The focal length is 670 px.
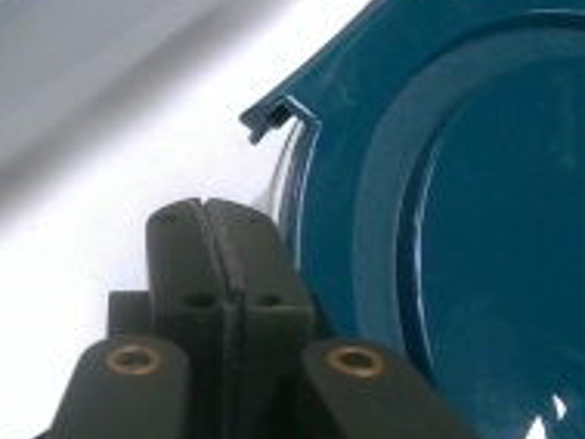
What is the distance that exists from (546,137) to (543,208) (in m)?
0.013

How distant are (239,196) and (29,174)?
0.056 m

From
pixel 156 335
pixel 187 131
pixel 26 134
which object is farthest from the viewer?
pixel 187 131

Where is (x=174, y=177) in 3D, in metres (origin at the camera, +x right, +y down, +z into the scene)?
(-0.031, -0.011, 0.176)

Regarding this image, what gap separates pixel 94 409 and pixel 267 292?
1.13 inches

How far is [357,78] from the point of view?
105 mm

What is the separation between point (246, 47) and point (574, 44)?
0.098m

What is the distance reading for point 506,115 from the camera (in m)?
0.112

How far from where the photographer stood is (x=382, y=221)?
99mm

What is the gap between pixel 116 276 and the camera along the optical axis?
0.520 ft

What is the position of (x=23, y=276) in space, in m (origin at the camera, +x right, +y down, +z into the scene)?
(-0.063, 0.013, 0.148)

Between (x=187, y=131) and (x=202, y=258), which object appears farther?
(x=187, y=131)

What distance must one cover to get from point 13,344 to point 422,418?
0.104 meters

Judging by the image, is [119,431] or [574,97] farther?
[574,97]

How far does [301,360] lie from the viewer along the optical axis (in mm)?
79

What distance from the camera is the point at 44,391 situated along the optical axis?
140 mm

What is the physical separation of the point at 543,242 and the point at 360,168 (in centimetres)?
2.9

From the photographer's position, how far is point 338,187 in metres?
0.098

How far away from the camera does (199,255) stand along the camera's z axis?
0.097 meters

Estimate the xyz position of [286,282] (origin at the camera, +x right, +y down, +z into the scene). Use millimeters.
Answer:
(-1, 8, 89)

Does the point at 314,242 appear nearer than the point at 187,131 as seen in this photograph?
Yes

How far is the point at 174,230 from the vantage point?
10.6 centimetres

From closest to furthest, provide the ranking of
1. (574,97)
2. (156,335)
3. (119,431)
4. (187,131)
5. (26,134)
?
(119,431) → (156,335) → (574,97) → (26,134) → (187,131)
